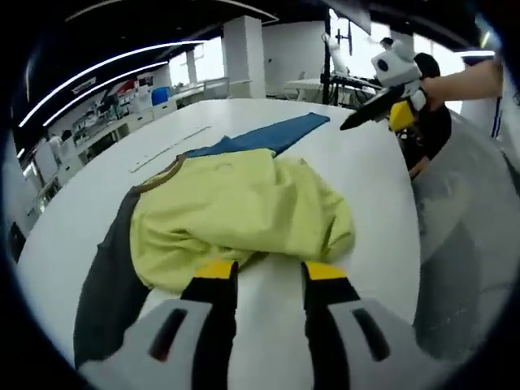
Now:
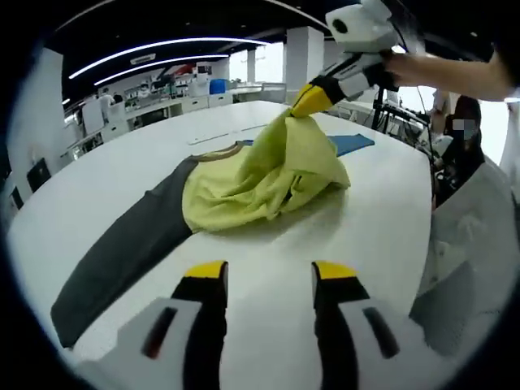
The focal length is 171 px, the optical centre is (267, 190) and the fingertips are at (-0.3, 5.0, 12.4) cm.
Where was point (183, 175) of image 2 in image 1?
[127, 216]
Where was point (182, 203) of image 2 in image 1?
[131, 254]
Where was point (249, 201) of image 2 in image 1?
[202, 237]
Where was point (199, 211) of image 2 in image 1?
[150, 261]
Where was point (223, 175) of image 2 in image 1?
[169, 204]
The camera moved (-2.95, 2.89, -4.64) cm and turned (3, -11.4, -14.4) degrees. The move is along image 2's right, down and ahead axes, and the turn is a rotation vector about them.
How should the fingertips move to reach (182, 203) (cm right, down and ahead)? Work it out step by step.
In image 1: (131, 254)
Lens distortion: too large to triangulate
Estimated depth ≈ 23.5 cm
Right of the camera ≈ -12.8 cm
Down from the camera ≈ 2.0 cm
Offset = (right, down, depth) − fingertips = (-12.8, 2.0, 23.5) − (-0.3, 5.0, 12.4) = (-12.5, -3.0, 11.1) cm
Would the fingertips close on that exact spot? no
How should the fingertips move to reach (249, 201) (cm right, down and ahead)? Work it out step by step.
In image 1: (202, 237)
Lens distortion: small
With the camera's turn undone = (202, 237) rotated by (-3, 11.4, 14.4) degrees = (228, 231)
Parallax in y = 231 − 201 = 30 px
Pixels from centre = 231 − 190 = 41 px
Depth = (focal length × move down − pixels from centre × move ahead) / parallax = (171 × 2.89 − 41 × (-4.64)) / 30 = (494.19 − (-190.24)) / 30 = 684.43 / 30 = 22.8 cm
Right of the camera = (x − centre x) × depth / focal length = (249 − 267) × 22.8 / 171 = -2.4 cm
Down from the camera = (y − centre y) × depth / focal length = (201 − 190) × 22.8 / 171 = 1.5 cm
Offset = (right, down, depth) − fingertips = (-2.4, 1.5, 22.8) − (-0.3, 5.0, 12.4) = (-2.1, -3.5, 10.4) cm
Would the fingertips close on that exact spot? no
